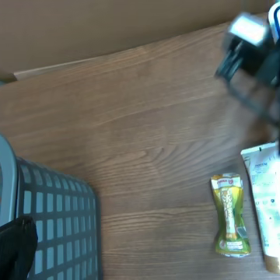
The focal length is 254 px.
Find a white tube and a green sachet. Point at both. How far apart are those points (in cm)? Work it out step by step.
White tube: at (271, 210), depth ≈ 41.1 cm
Green sachet: at (230, 216), depth ≈ 40.7 cm
Offset across the image ≈ 6.9 cm
Depth offset = 41.1 - 40.7 = 0.4 cm
Distance = √(offset across the image² + depth offset²) = √(6.9² + 0.4²) = 6.9 cm
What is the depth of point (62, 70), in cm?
64.5
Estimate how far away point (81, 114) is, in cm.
59.9
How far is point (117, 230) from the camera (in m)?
0.511
